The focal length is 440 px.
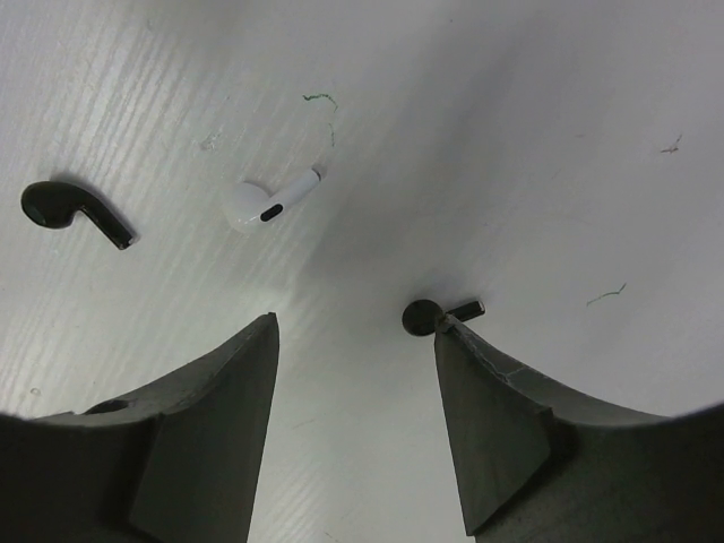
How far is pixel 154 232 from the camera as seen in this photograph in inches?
5.96

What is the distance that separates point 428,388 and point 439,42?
0.133 m

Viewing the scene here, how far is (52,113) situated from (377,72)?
10.0 centimetres

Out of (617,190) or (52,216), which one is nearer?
(52,216)

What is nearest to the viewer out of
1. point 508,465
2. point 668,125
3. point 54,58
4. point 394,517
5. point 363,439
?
point 508,465

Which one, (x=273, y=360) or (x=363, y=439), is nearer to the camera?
(x=273, y=360)

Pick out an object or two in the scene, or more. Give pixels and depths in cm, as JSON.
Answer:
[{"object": "black earbud", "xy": [72, 212], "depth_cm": 14.0}, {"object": "white earbud", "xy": [266, 204], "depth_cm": 14.8}]

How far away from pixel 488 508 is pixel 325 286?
0.315 ft

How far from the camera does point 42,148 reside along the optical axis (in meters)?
0.137

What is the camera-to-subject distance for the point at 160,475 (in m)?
0.061

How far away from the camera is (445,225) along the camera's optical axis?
0.525ft

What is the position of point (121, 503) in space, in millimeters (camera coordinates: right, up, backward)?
(-31, -30, -57)

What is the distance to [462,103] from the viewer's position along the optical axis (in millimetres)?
143

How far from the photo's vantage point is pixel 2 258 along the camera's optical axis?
0.150 m

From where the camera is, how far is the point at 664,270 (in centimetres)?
17.7

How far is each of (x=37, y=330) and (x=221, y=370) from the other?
0.372 feet

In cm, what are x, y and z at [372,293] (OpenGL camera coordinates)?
(0.4, -0.8, -16.9)

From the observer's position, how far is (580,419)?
0.064 metres
